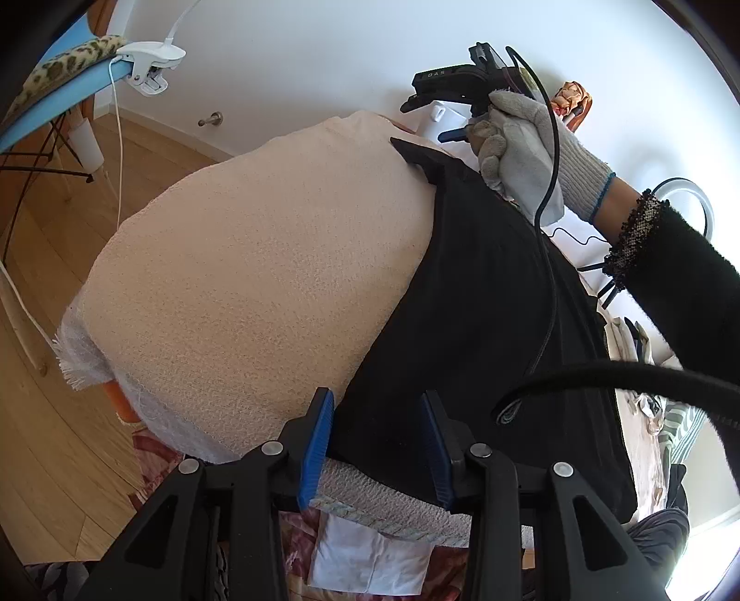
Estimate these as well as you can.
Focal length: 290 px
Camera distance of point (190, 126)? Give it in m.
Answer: It's 0.620m away.
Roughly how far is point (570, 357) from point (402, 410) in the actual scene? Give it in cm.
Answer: Estimated: 25.0cm.
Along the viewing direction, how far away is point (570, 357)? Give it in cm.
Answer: It's 27.1cm away.
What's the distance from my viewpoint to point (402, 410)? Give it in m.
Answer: 0.142m from the camera.
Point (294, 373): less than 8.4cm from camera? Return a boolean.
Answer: false
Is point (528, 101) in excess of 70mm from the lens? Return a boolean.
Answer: true
